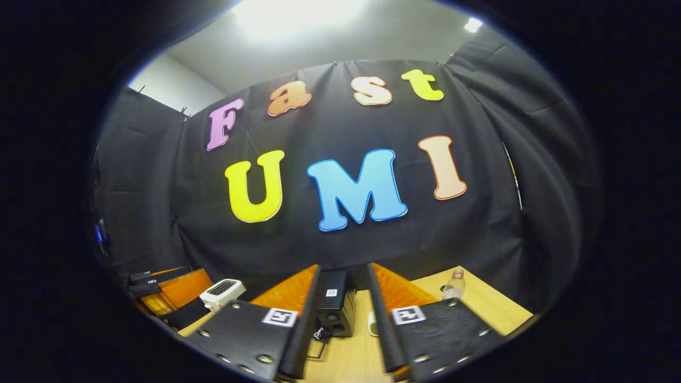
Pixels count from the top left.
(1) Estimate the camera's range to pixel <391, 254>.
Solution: Maybe 0.603 metres.
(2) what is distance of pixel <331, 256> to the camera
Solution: Its depth is about 0.620 metres.
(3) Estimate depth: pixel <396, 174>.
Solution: Depth: 0.616 metres.
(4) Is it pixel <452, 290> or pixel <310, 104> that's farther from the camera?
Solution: Pixel <310, 104>, it's more distant.
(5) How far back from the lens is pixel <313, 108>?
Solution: It's roughly 0.666 metres from the lens.
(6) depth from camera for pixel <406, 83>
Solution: 0.651 metres or so.
